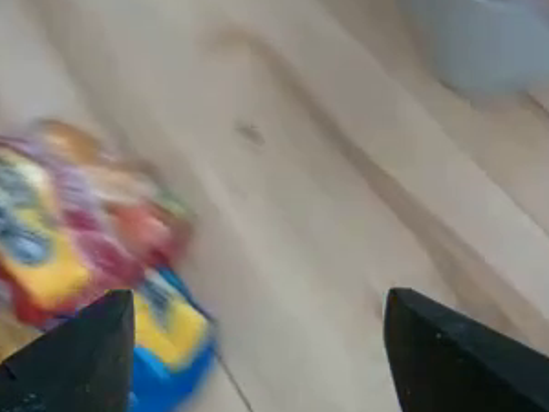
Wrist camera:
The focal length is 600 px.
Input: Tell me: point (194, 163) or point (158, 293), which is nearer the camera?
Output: point (158, 293)
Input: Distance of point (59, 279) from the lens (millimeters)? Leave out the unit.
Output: 269
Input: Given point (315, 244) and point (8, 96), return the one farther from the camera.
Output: point (8, 96)
